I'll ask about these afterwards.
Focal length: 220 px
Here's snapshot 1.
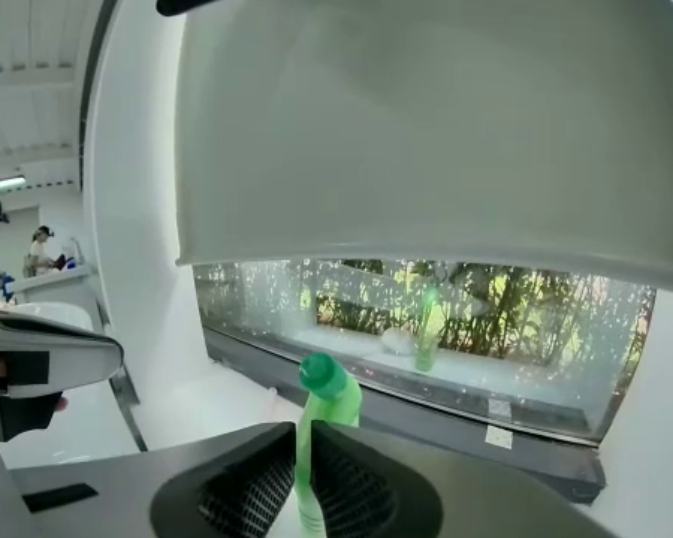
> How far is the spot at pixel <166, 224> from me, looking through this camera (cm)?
The range from the camera to the spot at pixel <166, 224> is 43.3 cm.
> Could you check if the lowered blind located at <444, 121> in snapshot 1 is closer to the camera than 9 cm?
no
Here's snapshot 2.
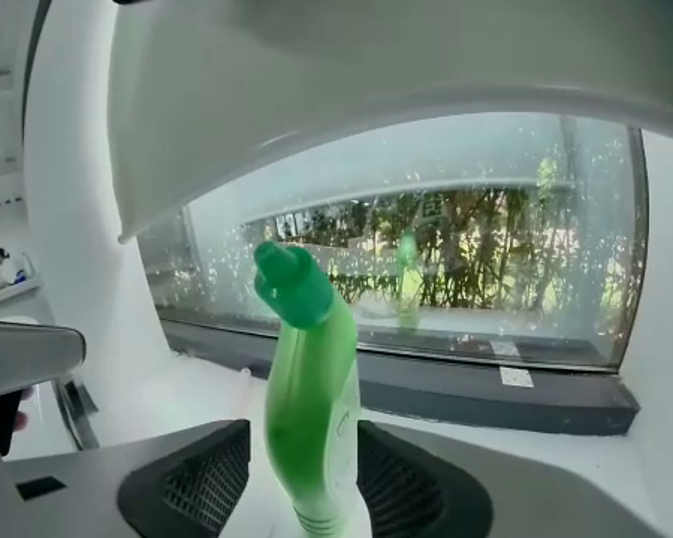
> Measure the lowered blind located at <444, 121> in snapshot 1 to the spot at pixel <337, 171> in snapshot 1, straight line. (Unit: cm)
The spot at pixel <337, 171> in snapshot 1 lies at a distance from the lowered blind located at <444, 121> in snapshot 1 of about 10.6 cm.
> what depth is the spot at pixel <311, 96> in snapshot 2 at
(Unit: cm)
The spot at pixel <311, 96> in snapshot 2 is at a depth of 16.2 cm.
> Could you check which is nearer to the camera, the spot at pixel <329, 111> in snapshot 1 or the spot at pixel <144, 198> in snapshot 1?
Of the spot at pixel <329, 111> in snapshot 1 and the spot at pixel <144, 198> in snapshot 1, nearest the camera position is the spot at pixel <329, 111> in snapshot 1.
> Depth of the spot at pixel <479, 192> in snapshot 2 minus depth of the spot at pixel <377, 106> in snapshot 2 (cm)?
How much farther the spot at pixel <479, 192> in snapshot 2 is than the spot at pixel <377, 106> in snapshot 2 from the camera: 20.0 cm.
